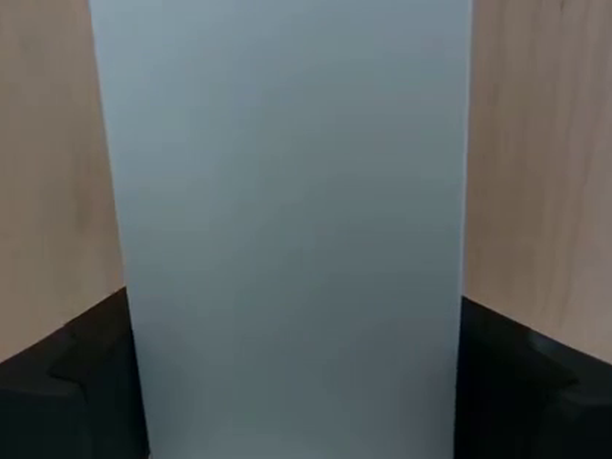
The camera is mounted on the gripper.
What's the tool-frame vertical offset between the gripper's line and the strip seen at x=275, y=193?
[a] 0.03 m up [b] 0.03 m down
=> a
